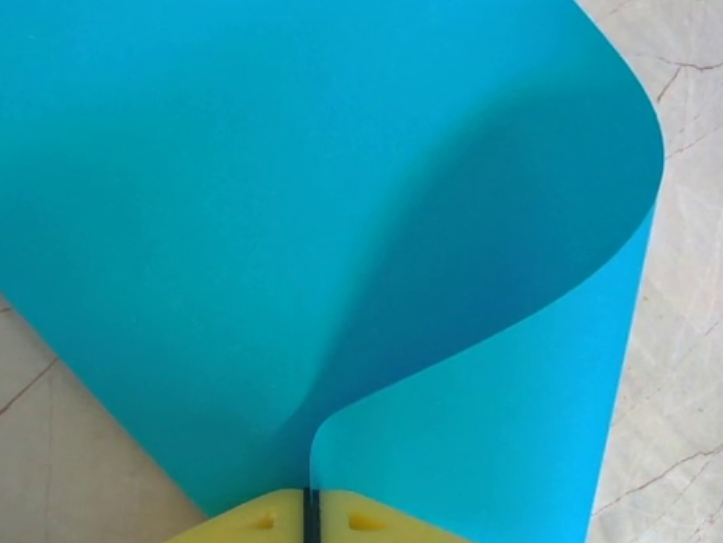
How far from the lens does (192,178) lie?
0.269ft

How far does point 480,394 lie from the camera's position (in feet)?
0.343

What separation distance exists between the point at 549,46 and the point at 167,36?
0.218 ft

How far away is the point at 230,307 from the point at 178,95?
0.029 meters

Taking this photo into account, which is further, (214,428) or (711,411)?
(711,411)

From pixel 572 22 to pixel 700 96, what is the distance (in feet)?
0.126

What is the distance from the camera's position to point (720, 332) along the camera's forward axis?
0.141 metres

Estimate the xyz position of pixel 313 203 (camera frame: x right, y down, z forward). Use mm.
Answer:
(-7, -10, 91)

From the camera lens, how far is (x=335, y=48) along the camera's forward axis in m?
0.092

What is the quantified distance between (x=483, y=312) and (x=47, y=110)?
7.2cm

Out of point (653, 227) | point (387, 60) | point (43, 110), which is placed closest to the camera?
point (43, 110)

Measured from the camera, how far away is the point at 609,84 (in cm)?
11.8

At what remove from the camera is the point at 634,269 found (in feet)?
0.413

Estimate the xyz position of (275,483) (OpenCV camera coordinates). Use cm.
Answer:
(-1.3, 3.2, 9.0)

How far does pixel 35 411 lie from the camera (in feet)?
0.245

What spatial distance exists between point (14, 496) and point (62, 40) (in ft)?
0.189

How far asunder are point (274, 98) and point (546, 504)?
0.085 metres

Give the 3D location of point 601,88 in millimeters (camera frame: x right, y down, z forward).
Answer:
(44, -33, 118)

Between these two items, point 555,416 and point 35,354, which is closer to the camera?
point 35,354

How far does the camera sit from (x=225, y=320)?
0.085 m

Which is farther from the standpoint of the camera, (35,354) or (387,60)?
(387,60)

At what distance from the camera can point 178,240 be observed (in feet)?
0.267

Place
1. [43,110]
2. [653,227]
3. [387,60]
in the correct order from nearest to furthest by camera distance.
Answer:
[43,110]
[387,60]
[653,227]
